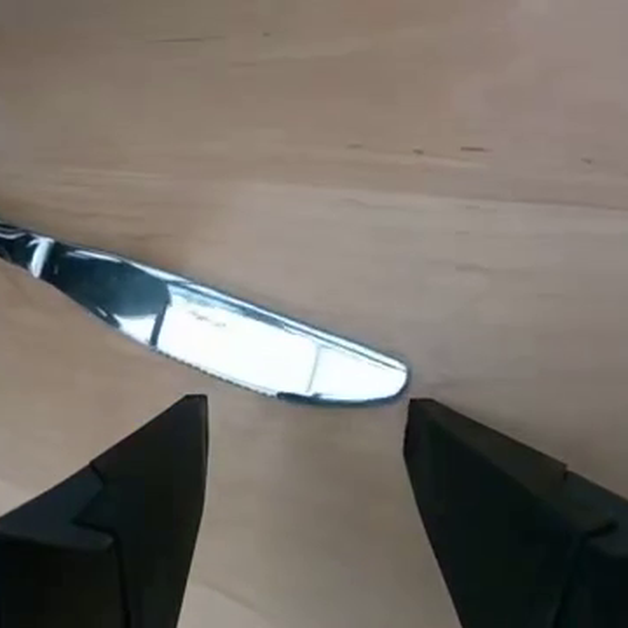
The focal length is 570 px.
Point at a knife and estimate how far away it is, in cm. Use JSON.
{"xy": [227, 337], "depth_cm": 13.3}
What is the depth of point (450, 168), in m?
0.113
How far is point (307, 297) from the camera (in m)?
0.126
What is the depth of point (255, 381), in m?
0.129
